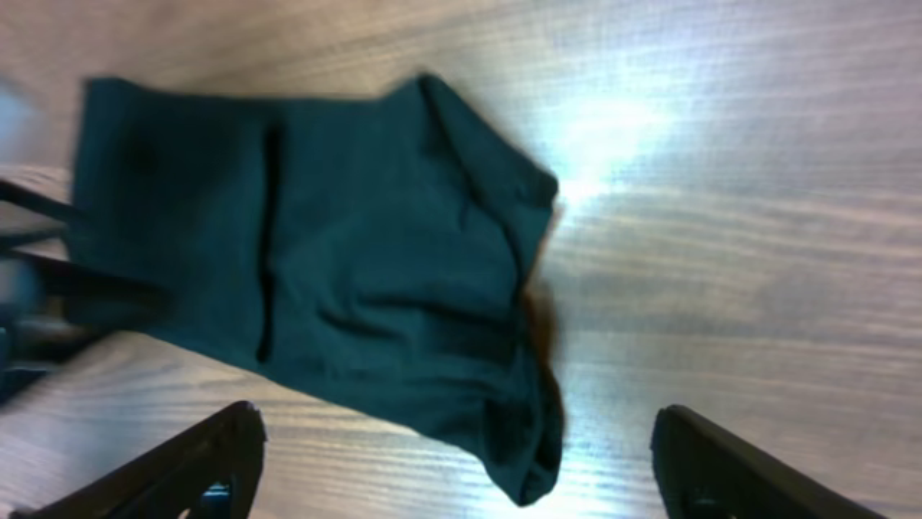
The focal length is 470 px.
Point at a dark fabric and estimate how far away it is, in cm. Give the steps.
Pixel: (334, 221)
Edges: (276, 381), (415, 79)
Apparent size = sqrt((415 - 276)**2 + (381 - 79)**2) = 332 px
Real size ~ 24.7 cm
Distance from the camera = focal length * real size / apparent size = 470 * 24.7 / 332 = 35.0 cm
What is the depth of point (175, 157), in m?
0.36
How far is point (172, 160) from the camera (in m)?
0.36
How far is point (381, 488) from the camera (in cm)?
35.2
